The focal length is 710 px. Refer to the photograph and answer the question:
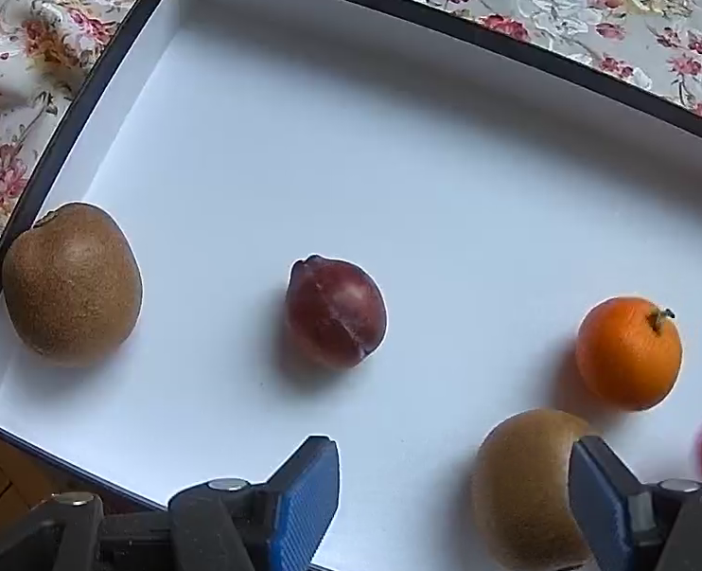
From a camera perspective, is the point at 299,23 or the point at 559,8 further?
the point at 559,8

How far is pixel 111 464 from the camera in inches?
10.03

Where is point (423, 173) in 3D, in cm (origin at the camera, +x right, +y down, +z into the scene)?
(3.0, -4.7, 29.4)

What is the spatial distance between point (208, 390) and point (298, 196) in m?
0.086

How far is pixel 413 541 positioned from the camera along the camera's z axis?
0.249m

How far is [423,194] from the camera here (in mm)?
291

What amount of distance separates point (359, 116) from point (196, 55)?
0.271 feet

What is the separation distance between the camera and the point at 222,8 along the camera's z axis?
12.21 inches

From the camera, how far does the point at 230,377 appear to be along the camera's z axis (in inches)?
10.45

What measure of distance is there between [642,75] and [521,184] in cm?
10.1

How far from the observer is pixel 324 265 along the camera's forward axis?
25.4 cm

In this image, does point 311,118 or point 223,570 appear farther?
point 311,118

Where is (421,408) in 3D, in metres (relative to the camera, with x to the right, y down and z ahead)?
(0.026, 0.046, 0.264)

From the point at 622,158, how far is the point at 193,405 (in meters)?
0.212

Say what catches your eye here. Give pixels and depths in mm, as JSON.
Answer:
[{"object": "fuzzy kiwi", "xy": [529, 490], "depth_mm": 224}]

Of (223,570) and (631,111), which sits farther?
(631,111)

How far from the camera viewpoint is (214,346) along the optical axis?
26.9 centimetres

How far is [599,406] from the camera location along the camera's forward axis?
266mm
